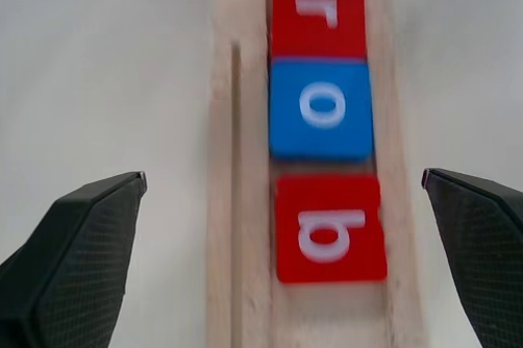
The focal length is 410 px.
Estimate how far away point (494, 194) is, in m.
0.076
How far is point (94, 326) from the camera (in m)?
0.072
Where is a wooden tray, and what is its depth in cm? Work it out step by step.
Location: (333, 342)
Opposite edges: (209, 180), (406, 180)
Span in pixels = 406 - 209 = 197 px
Actual span ≈ 6.1 cm
Depth = focal length * actual span / span in pixels = 410 * 6.1 / 197 = 12.7 cm
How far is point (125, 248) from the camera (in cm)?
8.9
